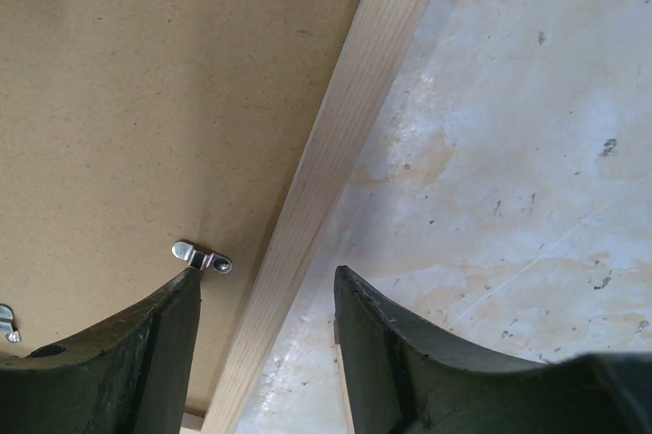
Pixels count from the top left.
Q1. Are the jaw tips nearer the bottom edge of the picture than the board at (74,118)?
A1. Yes.

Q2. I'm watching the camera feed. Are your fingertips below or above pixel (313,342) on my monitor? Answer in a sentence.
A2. In the image, the fingertips are above pixel (313,342).

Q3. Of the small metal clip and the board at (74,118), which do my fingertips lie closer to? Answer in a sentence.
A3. My pick is the small metal clip.

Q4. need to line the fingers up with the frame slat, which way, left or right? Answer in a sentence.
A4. That's right.

